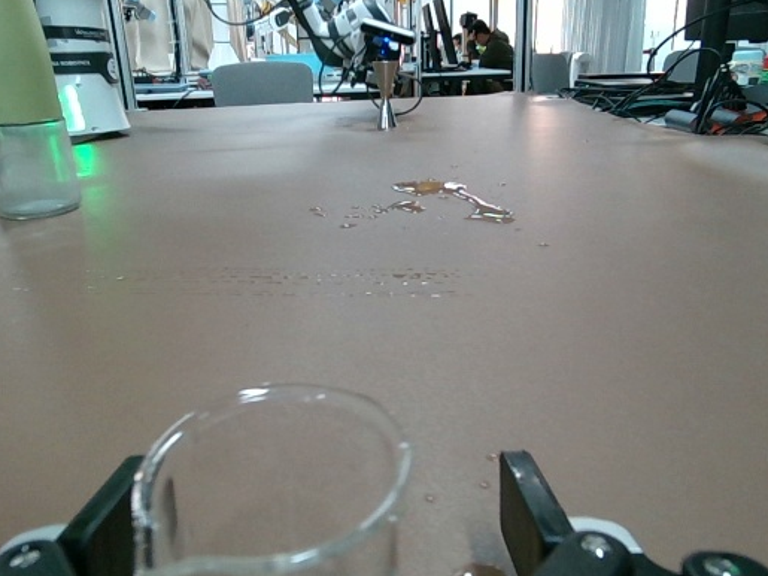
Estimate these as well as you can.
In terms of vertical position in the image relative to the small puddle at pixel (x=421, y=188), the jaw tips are further down.
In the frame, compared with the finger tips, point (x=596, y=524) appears lower.
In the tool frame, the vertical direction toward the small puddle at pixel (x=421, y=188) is up.
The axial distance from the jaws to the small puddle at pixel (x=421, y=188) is 42.7 cm.
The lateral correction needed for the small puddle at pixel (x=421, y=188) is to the right.
